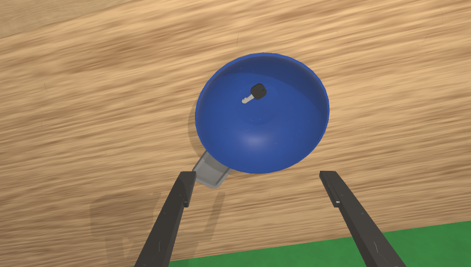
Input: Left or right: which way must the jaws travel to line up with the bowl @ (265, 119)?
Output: right
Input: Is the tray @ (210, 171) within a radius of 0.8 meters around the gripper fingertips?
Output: yes
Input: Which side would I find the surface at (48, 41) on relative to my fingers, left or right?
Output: left
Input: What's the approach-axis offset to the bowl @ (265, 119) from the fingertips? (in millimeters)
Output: 259 millimeters
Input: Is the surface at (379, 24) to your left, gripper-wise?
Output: no
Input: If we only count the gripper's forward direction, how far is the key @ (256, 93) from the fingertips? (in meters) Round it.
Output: 0.25 meters
